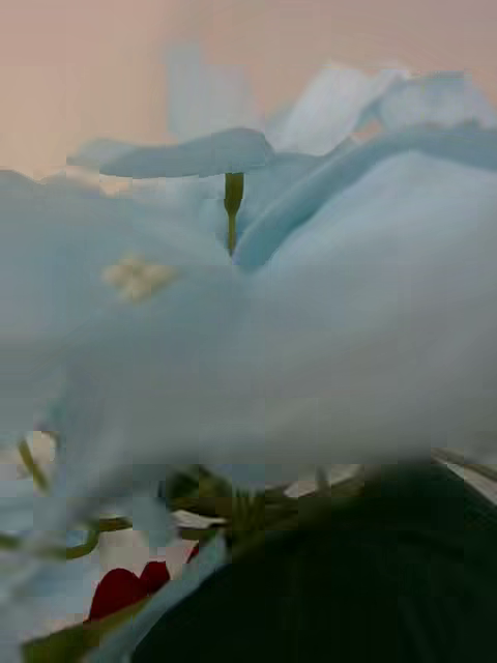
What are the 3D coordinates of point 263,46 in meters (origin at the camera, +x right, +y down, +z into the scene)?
(0.007, -0.093, 0.131)

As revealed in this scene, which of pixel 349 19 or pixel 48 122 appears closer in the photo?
pixel 349 19

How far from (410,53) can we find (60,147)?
14.6 cm

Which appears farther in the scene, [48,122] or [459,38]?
[48,122]

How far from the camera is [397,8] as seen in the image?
11.2cm

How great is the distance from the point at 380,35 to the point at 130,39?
96 mm

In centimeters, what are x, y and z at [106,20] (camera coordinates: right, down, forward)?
(-5.4, -12.4, 15.9)

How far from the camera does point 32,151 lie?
190 mm

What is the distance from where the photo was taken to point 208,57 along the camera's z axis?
141 millimetres

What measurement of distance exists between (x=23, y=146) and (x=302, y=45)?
0.463ft

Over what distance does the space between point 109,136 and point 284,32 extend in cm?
8.0

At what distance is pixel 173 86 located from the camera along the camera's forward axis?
0.149 metres

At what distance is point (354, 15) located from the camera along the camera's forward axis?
11.7 centimetres

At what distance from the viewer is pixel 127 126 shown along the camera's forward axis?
6.36 inches

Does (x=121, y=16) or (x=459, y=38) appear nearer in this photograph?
(x=459, y=38)

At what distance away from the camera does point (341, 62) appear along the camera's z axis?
0.122 meters

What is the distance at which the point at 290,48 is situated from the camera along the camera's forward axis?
0.418 ft

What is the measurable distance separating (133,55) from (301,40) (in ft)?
0.229

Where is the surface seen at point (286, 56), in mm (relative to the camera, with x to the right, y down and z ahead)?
(14, -88, 128)

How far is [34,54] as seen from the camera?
0.590ft

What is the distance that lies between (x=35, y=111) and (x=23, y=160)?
0.023 meters
